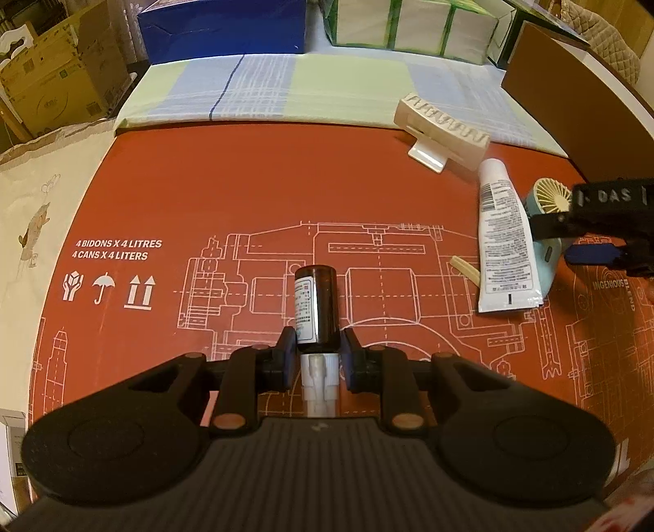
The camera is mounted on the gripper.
Operator: What's the depth of the pale blue hand fan near (549, 197) in this frame (meters)? Answer in JSON.
Robot: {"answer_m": 0.200}
Operator: Which is nearer to the camera, would you say: the cream comb-like holder near (443, 131) or the dark brown bottle near (316, 305)? Answer in JSON.
Robot: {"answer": "dark brown bottle"}
Operator: I'd like the distance from the camera to the white tube near (505, 242). In meters, please. Answer in JSON.
Robot: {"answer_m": 0.191}
Operator: From the camera's point of view, is the plaid cloth near (286, 86) or the red printed mat near (245, 197) farther away? Answer in JSON.
Robot: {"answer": "plaid cloth"}
Operator: Quick one: depth of the small tan stick near (464, 268) (meters)? Answer in JSON.
Robot: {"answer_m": 0.201}
